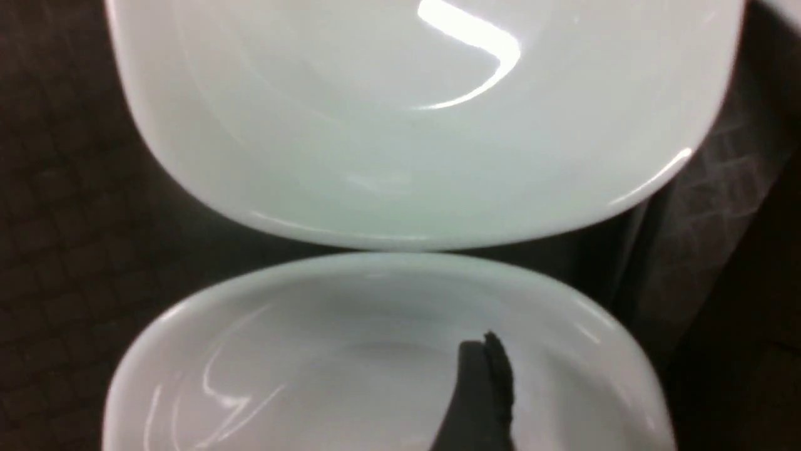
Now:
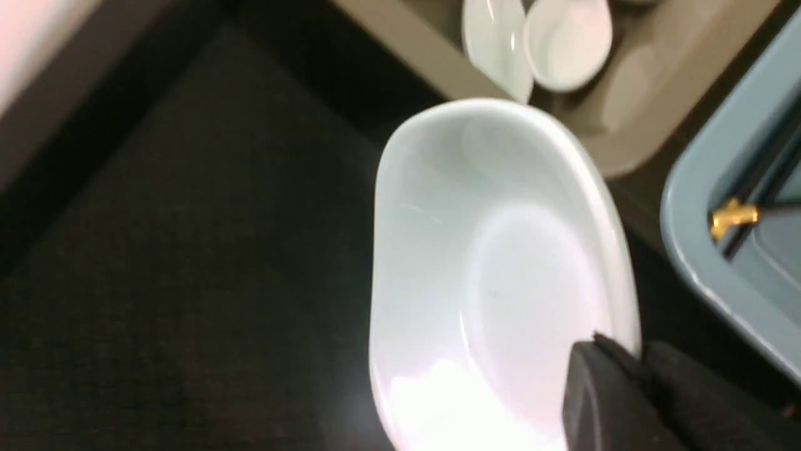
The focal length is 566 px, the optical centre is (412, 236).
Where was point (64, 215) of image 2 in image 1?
out of view
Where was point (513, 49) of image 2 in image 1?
out of view
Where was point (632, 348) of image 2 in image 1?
on the gripper
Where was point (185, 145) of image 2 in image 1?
out of view
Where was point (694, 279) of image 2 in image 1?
out of view
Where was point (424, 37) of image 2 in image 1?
out of view
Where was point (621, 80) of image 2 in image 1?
out of view
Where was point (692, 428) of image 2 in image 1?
on the gripper
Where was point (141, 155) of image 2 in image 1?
out of view
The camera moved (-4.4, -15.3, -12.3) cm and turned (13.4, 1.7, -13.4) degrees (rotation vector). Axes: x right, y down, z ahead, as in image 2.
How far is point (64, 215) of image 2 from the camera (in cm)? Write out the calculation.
Same point in image 1: out of view, so can't triangulate
Depth by eye ≈ 30.0 cm
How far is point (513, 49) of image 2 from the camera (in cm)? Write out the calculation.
Same point in image 1: out of view, so can't triangulate
Depth by eye ≈ 29.6 cm
